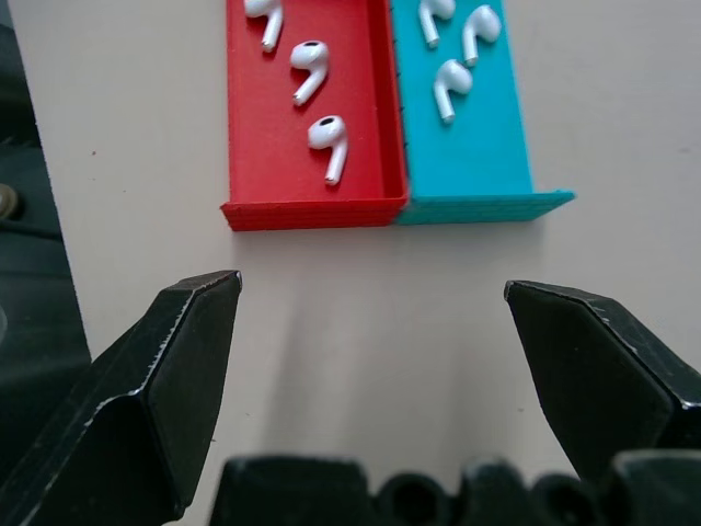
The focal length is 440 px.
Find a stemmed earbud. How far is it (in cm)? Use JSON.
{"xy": [326, 132], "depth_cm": 18.9}
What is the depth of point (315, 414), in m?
0.17
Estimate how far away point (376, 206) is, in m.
0.17
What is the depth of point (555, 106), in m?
0.22
